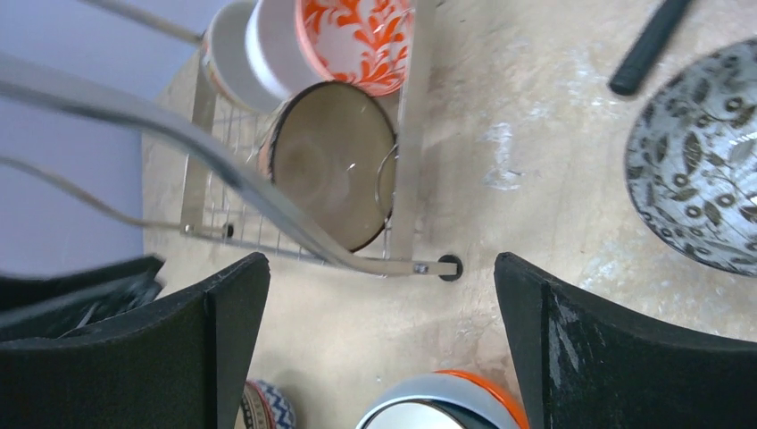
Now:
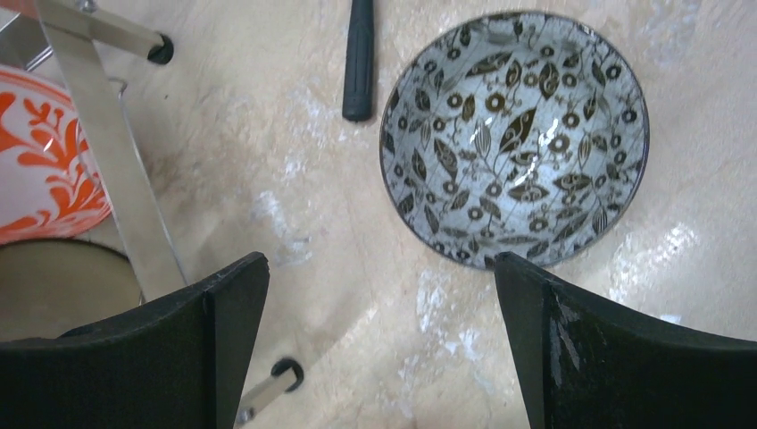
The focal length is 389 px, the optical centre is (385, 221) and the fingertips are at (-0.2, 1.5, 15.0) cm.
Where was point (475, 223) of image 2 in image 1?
[688, 219]
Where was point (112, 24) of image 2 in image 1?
out of view
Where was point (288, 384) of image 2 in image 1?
[447, 273]
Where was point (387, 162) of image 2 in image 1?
[640, 130]
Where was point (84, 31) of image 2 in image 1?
out of view
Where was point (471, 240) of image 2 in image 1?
[678, 228]
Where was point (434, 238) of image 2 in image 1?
[646, 208]
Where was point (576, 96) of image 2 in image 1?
out of view
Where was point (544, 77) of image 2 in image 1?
out of view
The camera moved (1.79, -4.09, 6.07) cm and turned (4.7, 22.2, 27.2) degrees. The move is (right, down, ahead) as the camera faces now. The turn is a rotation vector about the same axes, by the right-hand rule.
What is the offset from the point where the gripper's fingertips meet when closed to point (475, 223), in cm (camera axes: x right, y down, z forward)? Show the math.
Match in image 1: (688, 219)
Lens distortion: small
Without the rotation = (688, 219) rotated by (-4.7, -22.2, -27.2) degrees = (478, 166)
Parallax in y = 166 - 223 = -57 px
Pixels from centre = 166 - 221 = -55 px
Depth = (focal length * move down - pixels from centre * move ahead) / parallax = (389 * (-4.09) - (-55) * 6.07) / (-57) = (-1591.01 - (-333.85)) / (-57) = -1257.16 / (-57) = 22.1 cm
Right of the camera = (x - centre x) * depth / focal length = (475 - 385) * 22.1 / 389 = 5.1 cm
Down from the camera = (y - centre y) * depth / focal length = (223 - 221) * 22.1 / 389 = 0.1 cm
From the fingertips = (right, down, depth) - fingertips = (5.1, 0.1, 22.1) - (-0.2, 1.5, 15.0) = (5.3, -1.4, 7.1) cm
Is that point where the fingertips would close? no
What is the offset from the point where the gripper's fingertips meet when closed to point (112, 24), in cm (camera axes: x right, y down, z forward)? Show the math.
Match in image 1: out of view, so can't triangulate
Depth ~ 24.7 cm
Right of the camera ~ -17.7 cm
Down from the camera ~ -12.7 cm
From the fingertips = (right, down, depth) - fingertips = (-17.7, -12.7, 24.7) - (-0.2, 1.5, 15.0) = (-17.5, -14.2, 9.7) cm
Is that point where the fingertips would close? no
